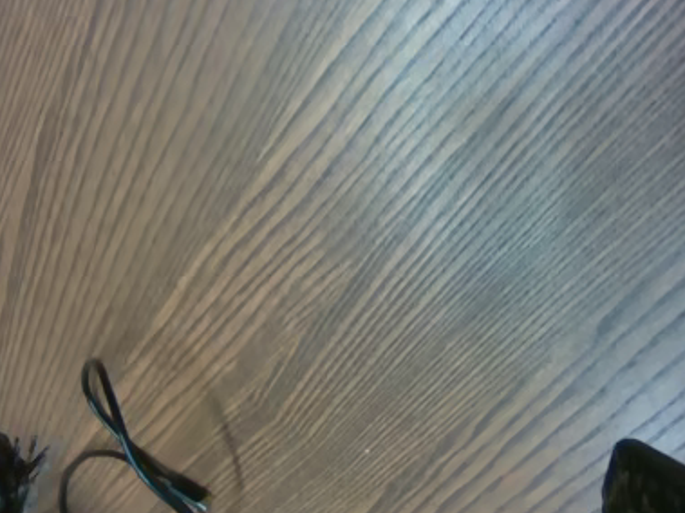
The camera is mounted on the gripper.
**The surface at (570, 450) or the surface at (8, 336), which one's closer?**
The nearer one is the surface at (570, 450).

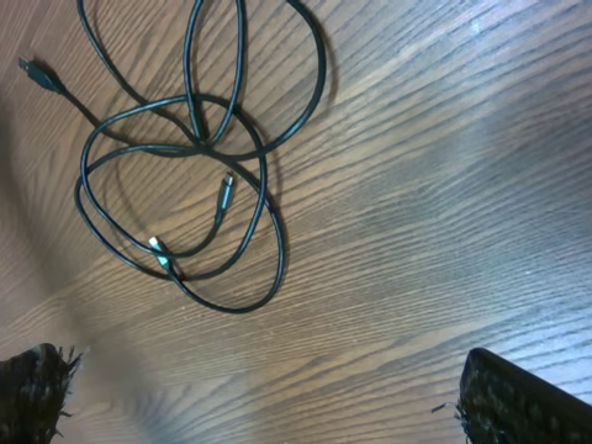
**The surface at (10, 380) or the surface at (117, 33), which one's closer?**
The nearer one is the surface at (10, 380).

